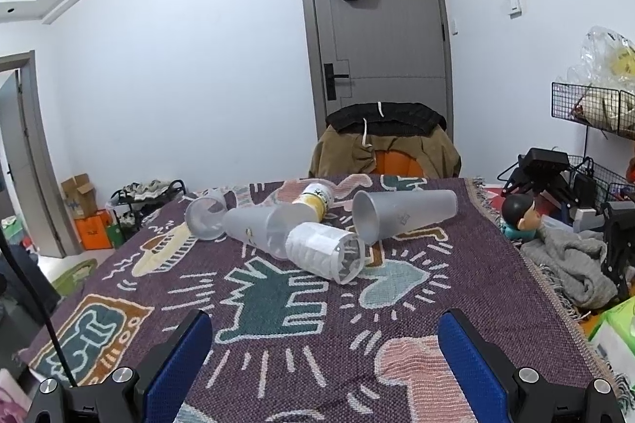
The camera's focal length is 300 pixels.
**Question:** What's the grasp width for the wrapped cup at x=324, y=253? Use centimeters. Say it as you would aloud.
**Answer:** Seven centimetres.

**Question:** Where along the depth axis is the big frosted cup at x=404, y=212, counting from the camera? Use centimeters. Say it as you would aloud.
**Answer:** Forty-five centimetres.

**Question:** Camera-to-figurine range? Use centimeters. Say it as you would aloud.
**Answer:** Thirty-nine centimetres.

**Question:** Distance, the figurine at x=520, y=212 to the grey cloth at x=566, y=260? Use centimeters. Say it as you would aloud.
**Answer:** Eleven centimetres.

